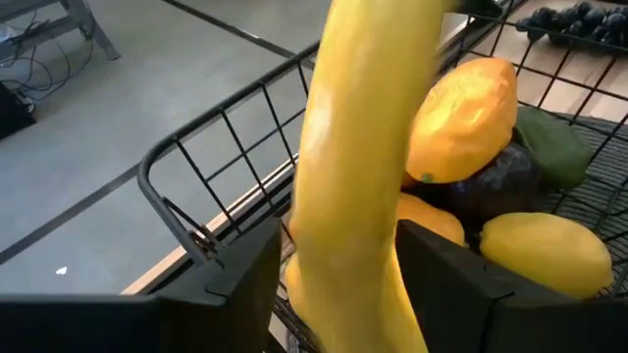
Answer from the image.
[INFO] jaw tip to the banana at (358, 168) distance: 3.1 cm
